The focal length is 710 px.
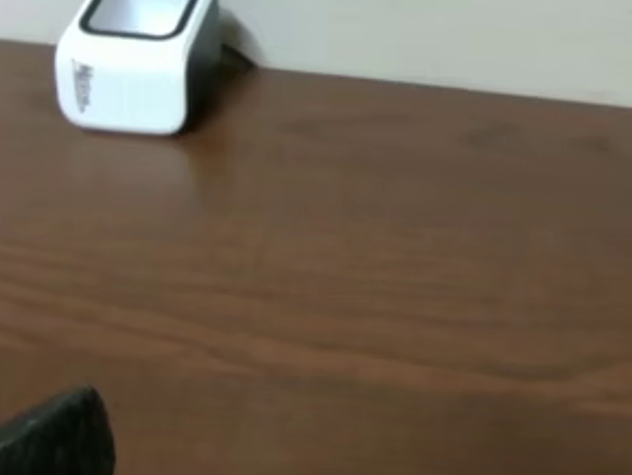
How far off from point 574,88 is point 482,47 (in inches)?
3.33

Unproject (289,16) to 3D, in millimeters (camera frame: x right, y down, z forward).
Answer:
(-20, -181, 587)

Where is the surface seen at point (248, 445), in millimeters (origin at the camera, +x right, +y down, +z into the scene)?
(-25, 82, 297)

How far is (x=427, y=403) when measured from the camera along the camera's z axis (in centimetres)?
30.7

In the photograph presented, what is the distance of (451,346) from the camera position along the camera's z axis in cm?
33.4

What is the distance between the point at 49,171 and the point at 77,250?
9.3 cm

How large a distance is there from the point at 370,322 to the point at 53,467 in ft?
0.875

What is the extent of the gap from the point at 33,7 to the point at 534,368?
0.531m

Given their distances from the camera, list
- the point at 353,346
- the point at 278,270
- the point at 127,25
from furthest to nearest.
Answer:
the point at 127,25 > the point at 278,270 > the point at 353,346

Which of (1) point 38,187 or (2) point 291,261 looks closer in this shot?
(2) point 291,261

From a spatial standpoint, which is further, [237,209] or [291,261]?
[237,209]

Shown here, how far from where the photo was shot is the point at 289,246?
0.404 metres

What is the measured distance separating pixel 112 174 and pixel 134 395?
0.191 m

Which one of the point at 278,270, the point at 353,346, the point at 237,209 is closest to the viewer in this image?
the point at 353,346

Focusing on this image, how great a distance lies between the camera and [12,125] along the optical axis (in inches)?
20.81

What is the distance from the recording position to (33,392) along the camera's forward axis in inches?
12.89

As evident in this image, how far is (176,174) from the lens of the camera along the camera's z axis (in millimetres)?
472

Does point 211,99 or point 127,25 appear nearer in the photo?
point 127,25

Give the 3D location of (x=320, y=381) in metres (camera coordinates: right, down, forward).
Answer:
(0.004, 0.063, 0.322)

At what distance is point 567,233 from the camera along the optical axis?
405 millimetres

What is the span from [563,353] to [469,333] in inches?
1.81

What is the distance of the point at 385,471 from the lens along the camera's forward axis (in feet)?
0.922

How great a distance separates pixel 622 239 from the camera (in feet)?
1.303
